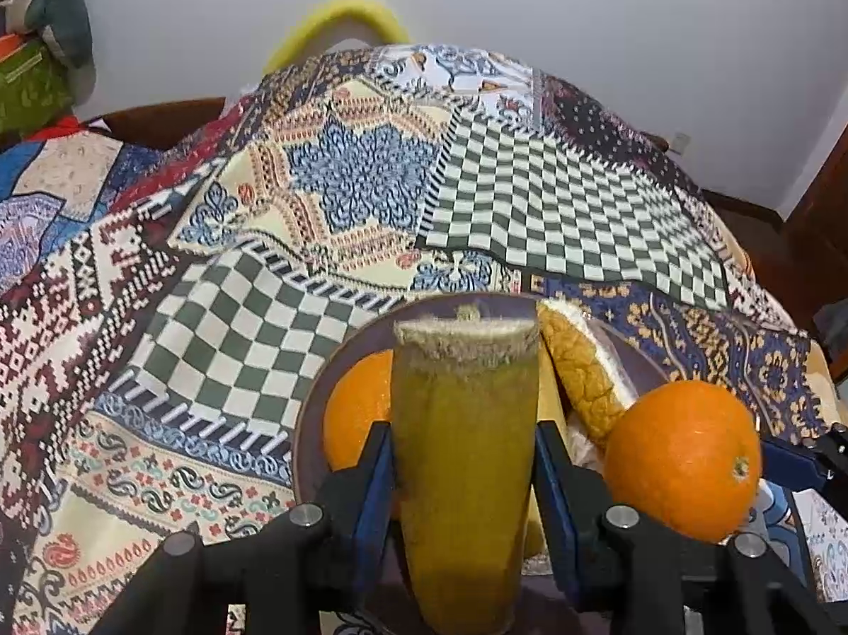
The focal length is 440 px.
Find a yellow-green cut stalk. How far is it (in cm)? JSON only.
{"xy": [462, 476], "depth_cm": 9.4}
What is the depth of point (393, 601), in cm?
12.9
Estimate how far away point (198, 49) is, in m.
0.91
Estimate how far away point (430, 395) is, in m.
0.09
